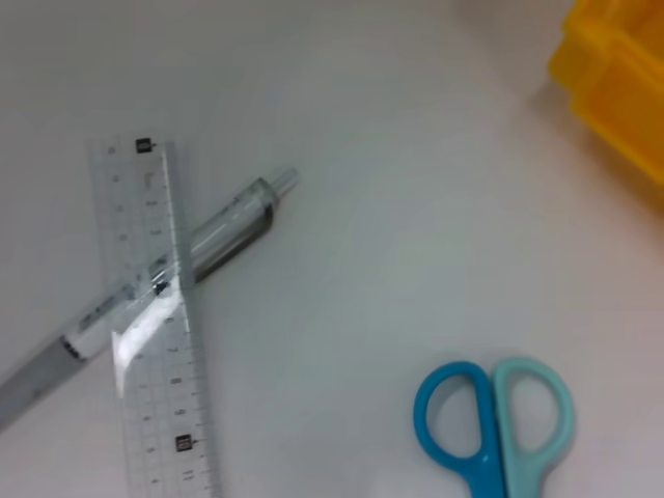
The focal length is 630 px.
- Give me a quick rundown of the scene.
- A clear ruler lies across a clear and grey pen on the left side of a plain white surface. A pair of scissors with one blue and one light teal handle is at the bottom, cut off by the frame. Part of a yellow plastic object, maybe a bin, shows in the top right corner.
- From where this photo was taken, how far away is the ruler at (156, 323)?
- ~212 millimetres
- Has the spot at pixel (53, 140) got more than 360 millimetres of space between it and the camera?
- No
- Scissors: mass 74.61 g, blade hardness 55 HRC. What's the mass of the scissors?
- 74.61 g
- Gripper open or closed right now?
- Can't tell, no gripper in view.
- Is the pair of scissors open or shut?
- It looks shut, with the two handles right next to each other.
